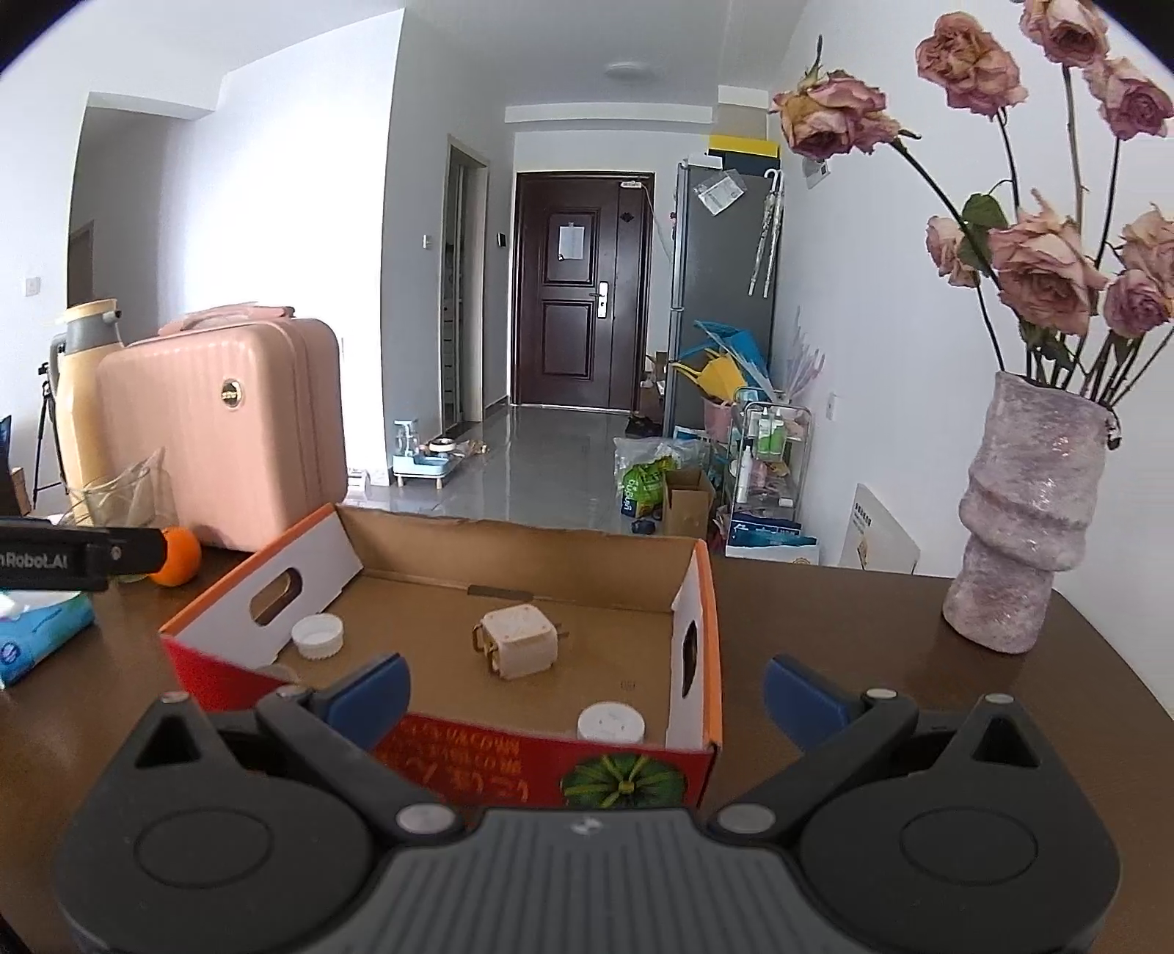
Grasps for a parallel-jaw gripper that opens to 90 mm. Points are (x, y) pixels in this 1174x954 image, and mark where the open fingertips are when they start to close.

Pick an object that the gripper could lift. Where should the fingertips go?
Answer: [[470, 676], [569, 649]]

